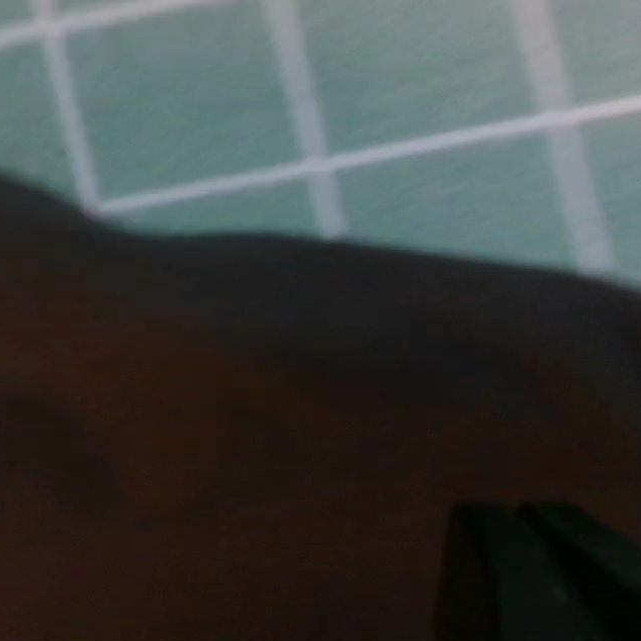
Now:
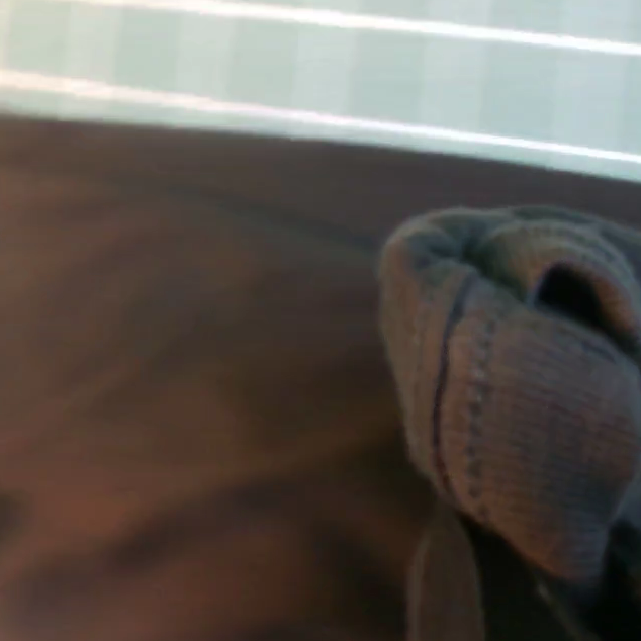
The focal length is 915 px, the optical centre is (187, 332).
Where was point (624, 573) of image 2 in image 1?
on the gripper
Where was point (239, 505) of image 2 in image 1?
out of view
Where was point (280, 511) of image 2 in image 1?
out of view
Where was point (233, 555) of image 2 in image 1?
out of view
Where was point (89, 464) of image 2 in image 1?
out of view
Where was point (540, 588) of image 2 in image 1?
on the gripper
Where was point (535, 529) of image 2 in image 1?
on the gripper
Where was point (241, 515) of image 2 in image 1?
out of view
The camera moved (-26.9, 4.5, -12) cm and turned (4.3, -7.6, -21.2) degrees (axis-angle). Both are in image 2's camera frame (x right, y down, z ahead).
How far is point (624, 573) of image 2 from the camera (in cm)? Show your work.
Match in image 1: it moves with the camera, so can't triangulate
Depth: about 9.2 cm
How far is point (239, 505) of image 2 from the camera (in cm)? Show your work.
Match in image 1: out of view, so can't triangulate
Depth: about 33.3 cm
